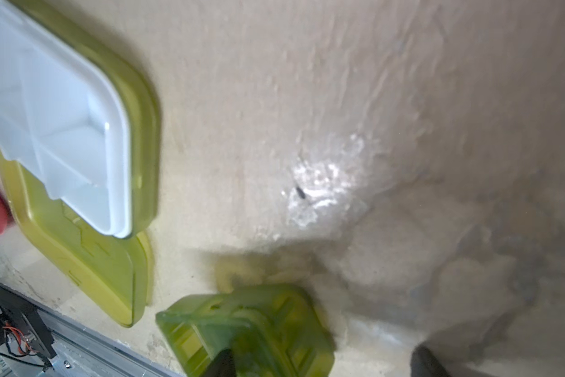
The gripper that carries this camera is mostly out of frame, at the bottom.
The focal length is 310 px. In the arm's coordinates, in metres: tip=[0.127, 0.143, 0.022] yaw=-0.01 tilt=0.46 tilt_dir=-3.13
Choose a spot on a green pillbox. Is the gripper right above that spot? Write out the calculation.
Green pillbox: at (267, 347)
Going straight down, the gripper lands at: (346, 332)
Offset right in the picture: about -0.017 m
Offset up in the picture: about 0.008 m (measured parallel to the ground, though from here the point appears below the landing spot)
Picture right, in the arm's axes = (cos(yaw), sin(yaw)) = (cos(-0.01), sin(-0.01)) = (1.000, -0.010)
Picture up, in the arm's axes = (-sin(yaw), cos(yaw)) = (0.010, 1.000)
Move = offset right * picture right + offset up * picture up = -0.017 * (1.000, -0.010) + 0.008 * (0.010, 1.000) = (-0.017, 0.008) m
Target = tip + move = (0.127, 0.143) + (-0.017, 0.008) = (0.110, 0.151) m
Length of the move = sqrt((-0.017)^2 + 0.008^2) = 0.019 m
Lined up (within 0.02 m)? 0.019 < 0.02, so yes
